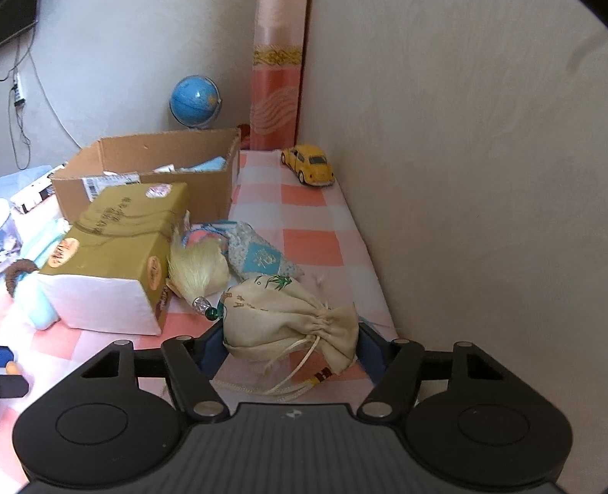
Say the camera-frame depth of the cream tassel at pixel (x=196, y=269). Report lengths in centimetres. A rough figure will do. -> Roughly 19 cm.
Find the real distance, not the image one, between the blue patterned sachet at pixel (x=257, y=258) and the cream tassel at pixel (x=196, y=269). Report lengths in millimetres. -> Roughly 54 mm.
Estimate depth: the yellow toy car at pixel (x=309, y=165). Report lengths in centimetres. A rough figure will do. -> Roughly 38 cm.
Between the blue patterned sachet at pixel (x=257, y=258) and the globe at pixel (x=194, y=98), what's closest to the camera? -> The blue patterned sachet.
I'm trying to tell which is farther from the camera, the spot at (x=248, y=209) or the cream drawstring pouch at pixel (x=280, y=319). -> The spot at (x=248, y=209).
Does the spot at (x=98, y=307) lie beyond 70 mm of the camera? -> Yes.
